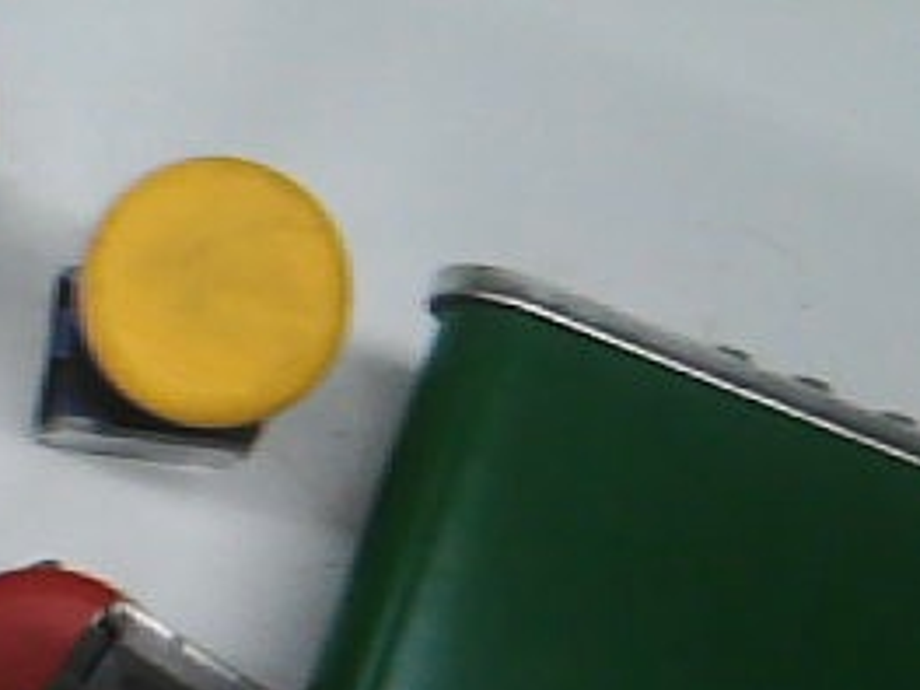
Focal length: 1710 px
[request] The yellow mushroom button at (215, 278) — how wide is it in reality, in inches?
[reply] About 1.4 inches, judging by the image.
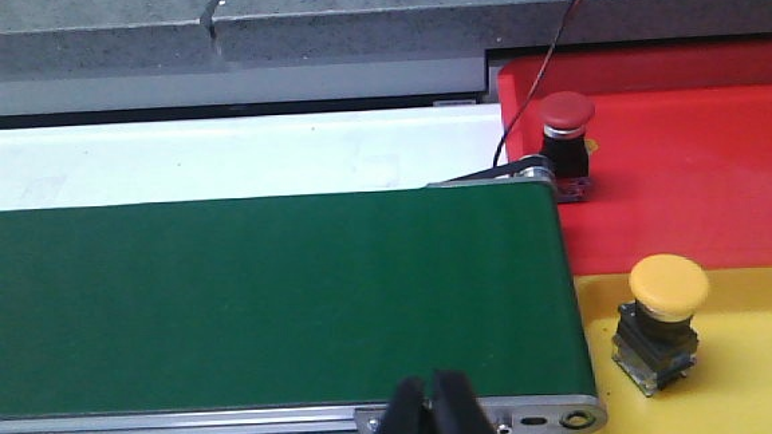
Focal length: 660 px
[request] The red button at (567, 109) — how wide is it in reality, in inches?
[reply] About 1.4 inches, judging by the image.
